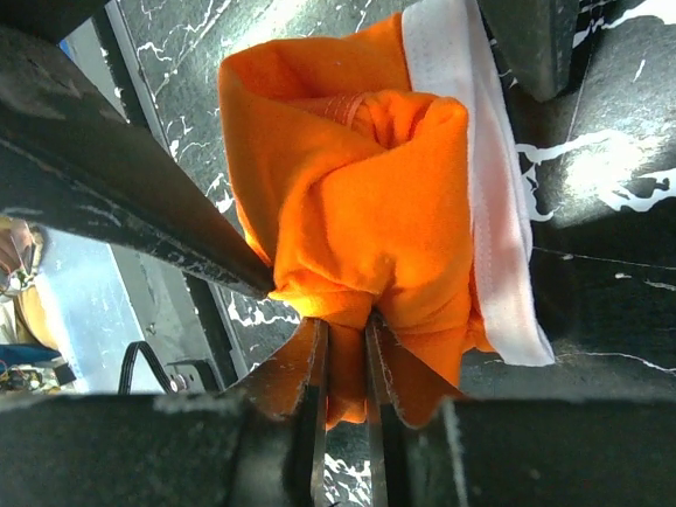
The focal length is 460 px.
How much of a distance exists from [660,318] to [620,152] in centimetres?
4.4

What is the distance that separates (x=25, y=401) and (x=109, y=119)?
0.262ft

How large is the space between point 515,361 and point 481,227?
0.04 meters

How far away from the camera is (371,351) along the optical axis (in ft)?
0.35

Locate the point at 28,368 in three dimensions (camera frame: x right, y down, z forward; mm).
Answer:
(-621, 231, 928)

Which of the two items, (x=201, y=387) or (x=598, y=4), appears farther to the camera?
(x=201, y=387)

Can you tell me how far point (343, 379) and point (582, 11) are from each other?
0.359 ft

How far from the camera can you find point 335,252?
0.11 metres

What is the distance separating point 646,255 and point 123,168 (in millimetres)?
122

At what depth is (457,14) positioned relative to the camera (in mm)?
121

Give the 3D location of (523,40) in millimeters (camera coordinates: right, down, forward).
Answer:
(43, -50, 105)

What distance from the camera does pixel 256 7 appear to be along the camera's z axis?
0.19 metres

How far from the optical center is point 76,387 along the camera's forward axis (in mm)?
710

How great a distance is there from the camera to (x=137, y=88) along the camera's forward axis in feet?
0.96

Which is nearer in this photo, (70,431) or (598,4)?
(70,431)

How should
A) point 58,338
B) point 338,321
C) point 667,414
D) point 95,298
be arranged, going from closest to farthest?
point 667,414 < point 338,321 < point 95,298 < point 58,338

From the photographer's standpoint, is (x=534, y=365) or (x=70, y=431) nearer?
(x=70, y=431)

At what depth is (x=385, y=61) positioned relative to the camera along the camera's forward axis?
12.5 cm

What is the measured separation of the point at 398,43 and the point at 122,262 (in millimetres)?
335

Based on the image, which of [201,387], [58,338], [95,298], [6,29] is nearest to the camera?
[6,29]

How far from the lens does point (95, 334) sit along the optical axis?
0.54 meters

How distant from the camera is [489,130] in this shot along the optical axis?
12.6 centimetres

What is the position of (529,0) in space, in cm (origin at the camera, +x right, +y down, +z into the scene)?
(4.0, -5.3, 9.4)
